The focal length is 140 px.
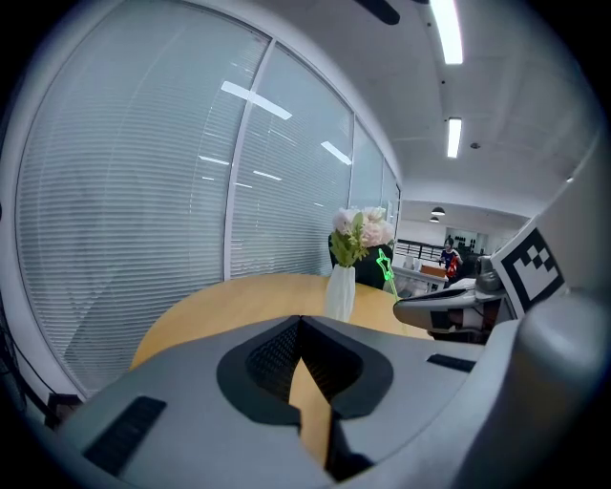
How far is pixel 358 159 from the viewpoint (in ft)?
4.711

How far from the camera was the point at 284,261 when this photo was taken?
0.930 metres

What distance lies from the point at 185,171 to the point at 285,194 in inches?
21.42

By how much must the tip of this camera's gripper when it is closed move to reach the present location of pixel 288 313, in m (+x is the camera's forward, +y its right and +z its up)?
(0.364, -0.064, -0.189)

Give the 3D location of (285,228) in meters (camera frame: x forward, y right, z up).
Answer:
(0.897, -0.120, 0.099)

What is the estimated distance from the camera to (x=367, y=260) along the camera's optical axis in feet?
2.698

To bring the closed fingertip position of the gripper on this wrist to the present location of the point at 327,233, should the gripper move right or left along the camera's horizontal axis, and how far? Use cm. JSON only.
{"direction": "right", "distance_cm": 19.0}

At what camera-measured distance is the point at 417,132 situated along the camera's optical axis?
88.95 inches

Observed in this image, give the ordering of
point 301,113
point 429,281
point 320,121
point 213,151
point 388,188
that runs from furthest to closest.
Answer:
point 388,188 → point 429,281 → point 320,121 → point 301,113 → point 213,151

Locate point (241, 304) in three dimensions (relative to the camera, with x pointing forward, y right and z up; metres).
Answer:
(0.480, -0.233, -0.218)

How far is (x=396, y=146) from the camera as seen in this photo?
2.681 m

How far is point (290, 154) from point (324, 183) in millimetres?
371

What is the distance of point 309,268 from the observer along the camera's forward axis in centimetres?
113.3

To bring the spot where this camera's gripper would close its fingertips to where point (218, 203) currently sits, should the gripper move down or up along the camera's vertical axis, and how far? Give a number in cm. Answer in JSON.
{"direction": "up", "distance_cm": 24.1}

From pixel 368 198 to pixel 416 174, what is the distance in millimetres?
3193

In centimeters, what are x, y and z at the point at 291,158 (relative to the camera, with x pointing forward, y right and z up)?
(82.7, -8.4, 54.5)

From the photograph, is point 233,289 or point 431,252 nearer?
point 233,289

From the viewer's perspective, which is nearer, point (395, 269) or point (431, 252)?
point (395, 269)

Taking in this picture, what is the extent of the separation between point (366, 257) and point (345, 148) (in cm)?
108.6

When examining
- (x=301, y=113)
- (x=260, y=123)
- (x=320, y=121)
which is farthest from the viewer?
(x=320, y=121)

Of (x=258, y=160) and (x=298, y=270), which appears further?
(x=298, y=270)

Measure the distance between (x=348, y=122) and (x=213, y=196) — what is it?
1.522 metres

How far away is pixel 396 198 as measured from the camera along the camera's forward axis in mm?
3229

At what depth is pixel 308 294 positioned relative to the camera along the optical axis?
647 mm

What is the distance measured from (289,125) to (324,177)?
0.458 m

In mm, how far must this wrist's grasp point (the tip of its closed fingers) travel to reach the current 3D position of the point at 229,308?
456

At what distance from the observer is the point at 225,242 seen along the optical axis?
64.1cm
